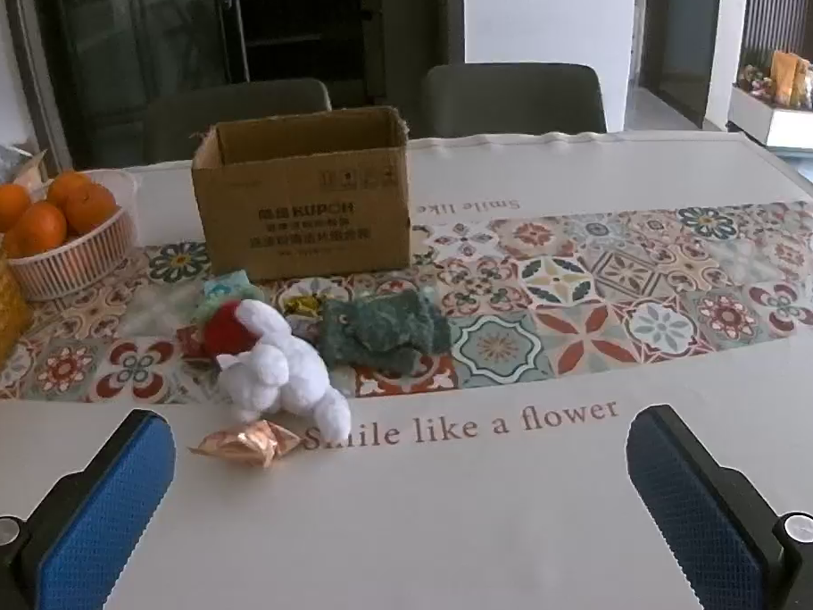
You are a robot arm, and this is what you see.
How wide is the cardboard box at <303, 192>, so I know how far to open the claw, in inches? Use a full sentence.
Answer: The breadth of the cardboard box at <303, 192> is about 8.9in.
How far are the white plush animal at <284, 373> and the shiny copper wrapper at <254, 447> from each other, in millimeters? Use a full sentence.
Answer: The white plush animal at <284, 373> and the shiny copper wrapper at <254, 447> are 66mm apart.
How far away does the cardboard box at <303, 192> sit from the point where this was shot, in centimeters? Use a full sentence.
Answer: The cardboard box at <303, 192> lies at roughly 57.1cm from the camera.
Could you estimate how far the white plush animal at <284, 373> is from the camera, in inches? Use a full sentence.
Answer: Seen from the camera, the white plush animal at <284, 373> lies at a depth of 16.9in.
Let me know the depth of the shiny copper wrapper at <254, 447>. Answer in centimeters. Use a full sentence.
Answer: The depth of the shiny copper wrapper at <254, 447> is 39.0cm.
